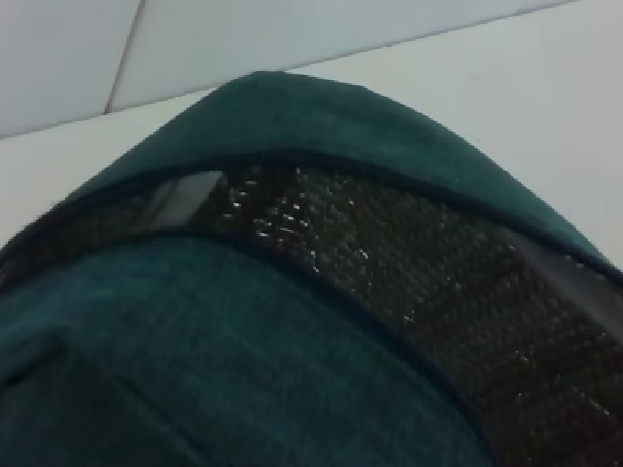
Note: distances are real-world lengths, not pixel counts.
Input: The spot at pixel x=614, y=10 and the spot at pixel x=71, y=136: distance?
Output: 535 millimetres
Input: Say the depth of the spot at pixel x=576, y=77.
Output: 727 millimetres
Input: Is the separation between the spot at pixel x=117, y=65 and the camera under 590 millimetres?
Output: Yes
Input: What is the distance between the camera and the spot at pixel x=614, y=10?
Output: 830 millimetres
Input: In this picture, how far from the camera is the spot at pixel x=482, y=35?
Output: 713 millimetres
